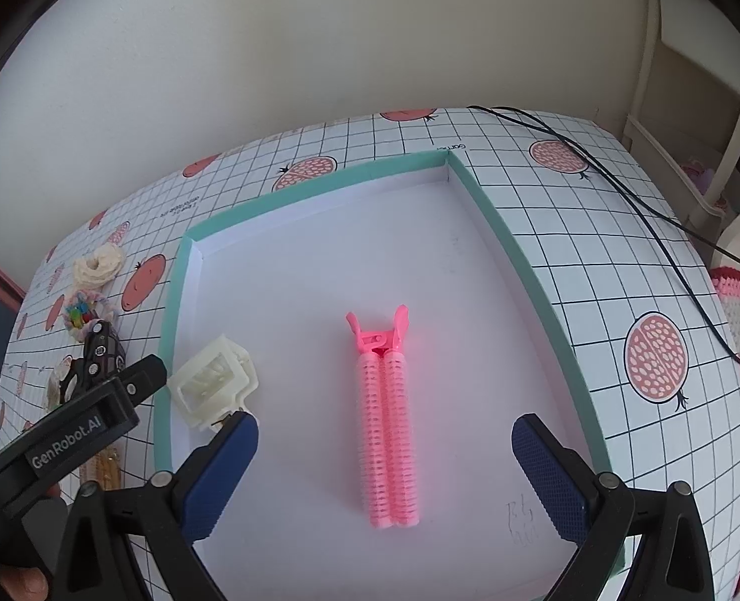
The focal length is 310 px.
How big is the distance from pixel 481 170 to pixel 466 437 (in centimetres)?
21.7

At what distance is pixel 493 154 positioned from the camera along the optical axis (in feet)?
0.830

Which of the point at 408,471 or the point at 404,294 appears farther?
the point at 404,294

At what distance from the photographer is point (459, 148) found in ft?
0.868

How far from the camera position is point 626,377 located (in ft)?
0.434

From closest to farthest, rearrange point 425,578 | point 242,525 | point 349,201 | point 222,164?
point 425,578 < point 242,525 < point 349,201 < point 222,164

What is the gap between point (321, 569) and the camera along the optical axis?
4.34 inches

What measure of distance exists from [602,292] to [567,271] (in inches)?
1.16

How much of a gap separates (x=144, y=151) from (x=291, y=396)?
1.715 ft

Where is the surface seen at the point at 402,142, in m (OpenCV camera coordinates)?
(0.031, -0.162, 0.283)

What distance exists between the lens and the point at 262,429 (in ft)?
0.513

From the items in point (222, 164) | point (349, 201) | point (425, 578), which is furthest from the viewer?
point (222, 164)

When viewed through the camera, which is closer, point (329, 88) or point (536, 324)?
point (536, 324)

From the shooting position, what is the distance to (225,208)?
280mm

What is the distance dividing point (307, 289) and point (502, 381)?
13.3 centimetres

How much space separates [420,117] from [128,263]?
1.260 feet

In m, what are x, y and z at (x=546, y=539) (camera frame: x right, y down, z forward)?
(0.087, 0.117, 0.098)

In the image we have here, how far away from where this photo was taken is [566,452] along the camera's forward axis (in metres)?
0.067

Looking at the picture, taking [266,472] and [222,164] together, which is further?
[222,164]

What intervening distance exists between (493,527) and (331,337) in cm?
13.9

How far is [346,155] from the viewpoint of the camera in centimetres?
28.7

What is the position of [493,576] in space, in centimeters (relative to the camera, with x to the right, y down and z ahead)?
(5.9, 13.3, 9.4)

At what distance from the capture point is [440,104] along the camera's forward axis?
0.359 meters
